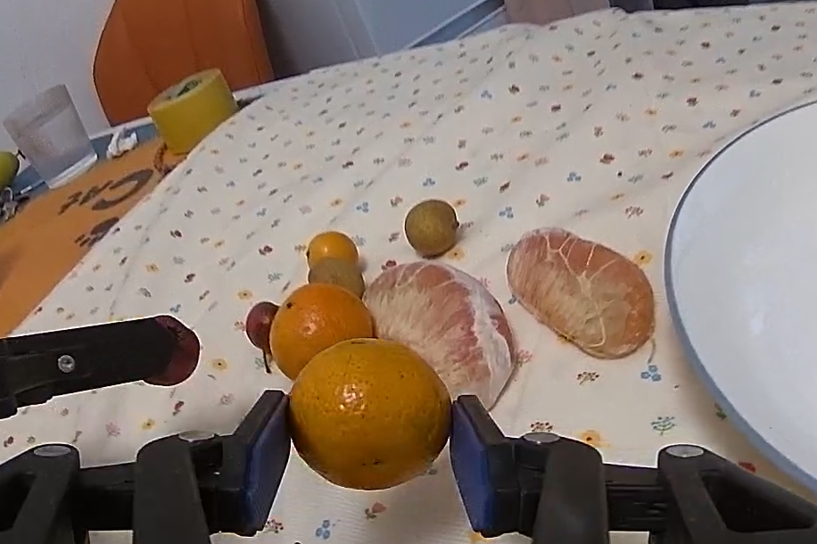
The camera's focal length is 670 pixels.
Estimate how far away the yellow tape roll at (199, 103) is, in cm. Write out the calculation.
True size: about 7.8 cm
Edge pixels: (159, 132), (229, 89)
Size in the image = sqrt((229 - 159)^2 + (132 - 89)^2) = 82 px
Depth = focal length * true size / size in the image = 670 * 7.8 / 82 = 63.7 cm
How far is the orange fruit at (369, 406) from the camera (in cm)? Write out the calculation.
True size: about 3.2 cm
Edge pixels: (369, 339), (369, 489)
Size in the image = 489 - 339 = 150 px
Depth = focal length * true size / size in the image = 670 * 3.2 / 150 = 14.3 cm
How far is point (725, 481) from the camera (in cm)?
8.0
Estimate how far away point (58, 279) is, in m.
0.485
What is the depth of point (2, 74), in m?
1.192
